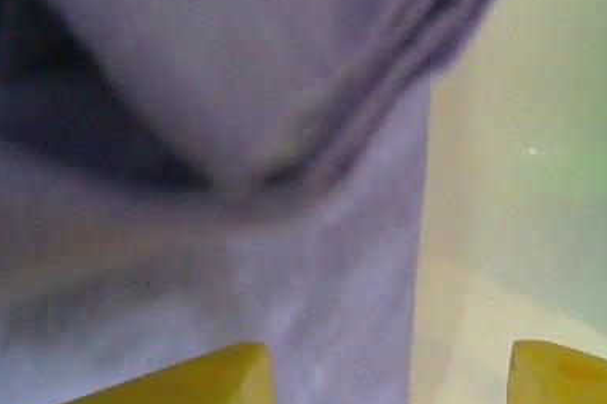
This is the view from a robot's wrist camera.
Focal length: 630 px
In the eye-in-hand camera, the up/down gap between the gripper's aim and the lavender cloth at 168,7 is 5.1 centimeters up.
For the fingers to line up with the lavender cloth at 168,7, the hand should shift 3.1 centimeters left.
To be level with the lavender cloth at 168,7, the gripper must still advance 1.7 centimeters.
